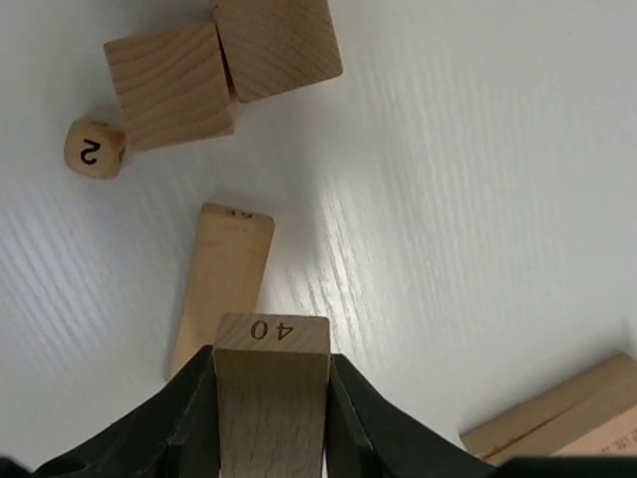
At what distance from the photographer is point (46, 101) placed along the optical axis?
0.173 meters

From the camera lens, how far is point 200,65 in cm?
15.1

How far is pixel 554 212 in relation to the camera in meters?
0.207

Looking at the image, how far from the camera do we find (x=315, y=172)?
0.192 meters

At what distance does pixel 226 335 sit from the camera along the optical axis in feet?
0.394

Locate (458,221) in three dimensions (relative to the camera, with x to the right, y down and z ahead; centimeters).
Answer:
(5.0, -0.6, 20.4)

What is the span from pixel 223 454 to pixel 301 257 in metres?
0.087

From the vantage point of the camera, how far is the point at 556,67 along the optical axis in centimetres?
19.3

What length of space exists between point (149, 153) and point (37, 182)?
0.126 ft

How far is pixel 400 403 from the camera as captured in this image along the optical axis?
0.222 metres

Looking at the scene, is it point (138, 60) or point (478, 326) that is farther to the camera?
point (478, 326)

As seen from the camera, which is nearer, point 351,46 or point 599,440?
point 351,46

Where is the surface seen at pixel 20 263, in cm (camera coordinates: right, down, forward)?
(-10.3, 0.8, 18.6)

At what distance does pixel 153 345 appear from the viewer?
0.200 metres

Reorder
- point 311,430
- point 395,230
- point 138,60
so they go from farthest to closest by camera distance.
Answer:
point 395,230
point 138,60
point 311,430

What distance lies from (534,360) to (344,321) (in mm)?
80

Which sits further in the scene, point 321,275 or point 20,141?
point 321,275

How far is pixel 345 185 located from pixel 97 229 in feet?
0.282

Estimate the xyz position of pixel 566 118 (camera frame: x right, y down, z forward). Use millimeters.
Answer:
(84, -40, 198)

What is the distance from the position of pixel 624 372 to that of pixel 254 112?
0.559ft

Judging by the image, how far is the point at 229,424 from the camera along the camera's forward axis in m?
0.122

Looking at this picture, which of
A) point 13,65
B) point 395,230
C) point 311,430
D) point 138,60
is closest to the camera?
point 311,430

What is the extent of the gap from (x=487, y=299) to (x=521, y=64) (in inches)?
3.27
